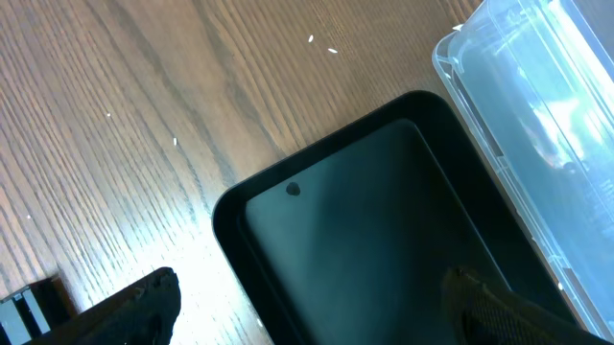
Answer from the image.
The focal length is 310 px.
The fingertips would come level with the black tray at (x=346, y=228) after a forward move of 0.14m.
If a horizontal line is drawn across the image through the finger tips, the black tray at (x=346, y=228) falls above it.
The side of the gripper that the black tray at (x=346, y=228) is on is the right.
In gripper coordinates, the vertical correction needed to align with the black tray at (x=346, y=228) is 0.08m down.
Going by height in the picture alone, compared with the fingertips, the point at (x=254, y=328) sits lower.
